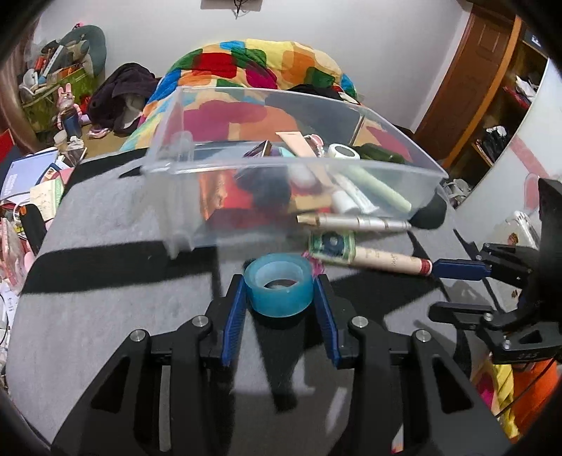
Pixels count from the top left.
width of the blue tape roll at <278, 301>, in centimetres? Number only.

3.5

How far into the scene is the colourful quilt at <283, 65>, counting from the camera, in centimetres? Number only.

66.9

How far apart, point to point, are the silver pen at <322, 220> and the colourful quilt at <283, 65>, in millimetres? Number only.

805

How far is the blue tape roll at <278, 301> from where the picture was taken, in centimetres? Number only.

10.8

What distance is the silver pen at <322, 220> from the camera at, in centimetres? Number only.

15.6

